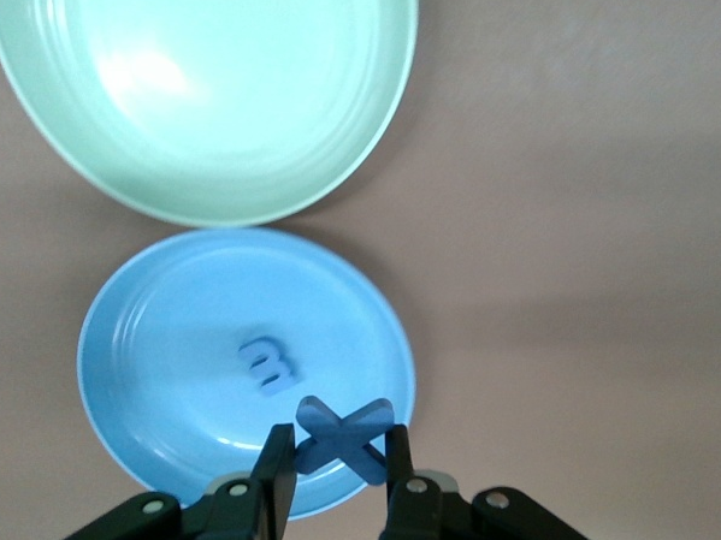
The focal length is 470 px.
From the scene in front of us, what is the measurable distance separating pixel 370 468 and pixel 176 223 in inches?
6.87

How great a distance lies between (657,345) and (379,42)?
25.4 centimetres

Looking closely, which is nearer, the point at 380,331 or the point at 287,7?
the point at 287,7

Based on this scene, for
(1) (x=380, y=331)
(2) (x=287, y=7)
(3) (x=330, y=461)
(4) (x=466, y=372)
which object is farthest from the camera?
(4) (x=466, y=372)

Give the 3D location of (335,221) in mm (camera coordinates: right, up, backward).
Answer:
(-15, 29, -278)

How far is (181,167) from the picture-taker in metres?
0.264

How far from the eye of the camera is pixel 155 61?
250 millimetres

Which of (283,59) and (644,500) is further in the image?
(644,500)

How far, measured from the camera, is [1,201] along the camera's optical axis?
0.912 ft

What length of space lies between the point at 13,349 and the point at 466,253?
0.982 feet

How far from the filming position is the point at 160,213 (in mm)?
255

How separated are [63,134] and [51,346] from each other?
0.470ft

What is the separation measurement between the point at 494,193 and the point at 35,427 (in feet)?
1.132

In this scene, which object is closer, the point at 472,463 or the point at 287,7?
the point at 287,7

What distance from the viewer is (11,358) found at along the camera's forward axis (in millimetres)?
308

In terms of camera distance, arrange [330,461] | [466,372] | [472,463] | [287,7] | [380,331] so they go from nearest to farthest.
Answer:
[330,461] < [287,7] < [380,331] < [466,372] < [472,463]

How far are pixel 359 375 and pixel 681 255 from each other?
213 millimetres

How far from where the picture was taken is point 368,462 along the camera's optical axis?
14.9cm

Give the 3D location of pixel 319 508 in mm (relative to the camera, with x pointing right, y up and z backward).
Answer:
(-27, -157, -303)

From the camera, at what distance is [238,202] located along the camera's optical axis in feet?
0.861

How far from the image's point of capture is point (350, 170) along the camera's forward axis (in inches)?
9.52

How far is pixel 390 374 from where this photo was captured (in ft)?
0.938

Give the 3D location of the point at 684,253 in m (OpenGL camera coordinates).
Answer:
(0.198, 0.010, -0.279)
